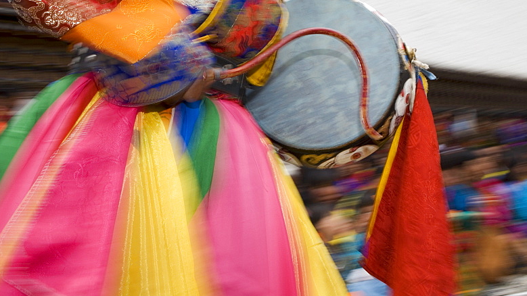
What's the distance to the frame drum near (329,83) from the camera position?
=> 245.3 cm
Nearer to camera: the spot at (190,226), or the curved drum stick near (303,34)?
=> the spot at (190,226)
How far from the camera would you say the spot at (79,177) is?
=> 184.0 cm
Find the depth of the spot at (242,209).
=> 189.5 cm
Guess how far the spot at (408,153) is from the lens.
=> 243.1 cm
